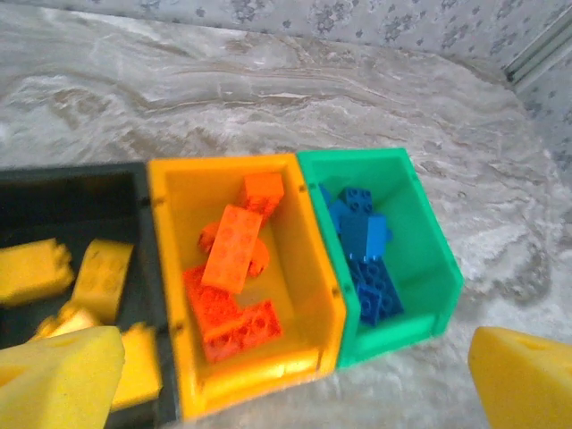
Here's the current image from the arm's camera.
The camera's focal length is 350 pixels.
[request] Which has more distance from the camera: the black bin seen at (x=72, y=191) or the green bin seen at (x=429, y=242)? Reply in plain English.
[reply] Of the pair the green bin seen at (x=429, y=242) and the black bin seen at (x=72, y=191), the one farther out is the green bin.
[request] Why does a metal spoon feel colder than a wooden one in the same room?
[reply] Metal conducts heat away from your hand faster than wood does.
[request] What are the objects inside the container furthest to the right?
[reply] Blue toy building bricks
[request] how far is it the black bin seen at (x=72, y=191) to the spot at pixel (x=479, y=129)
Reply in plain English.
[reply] The distance of the black bin seen at (x=72, y=191) from the spot at pixel (x=479, y=129) is about 54.7 centimetres.
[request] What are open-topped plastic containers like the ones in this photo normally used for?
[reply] They are used for storing and sorting small items.
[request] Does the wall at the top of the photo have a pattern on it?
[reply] Yes, it does.
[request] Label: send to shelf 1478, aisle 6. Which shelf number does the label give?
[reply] Shelf 1478
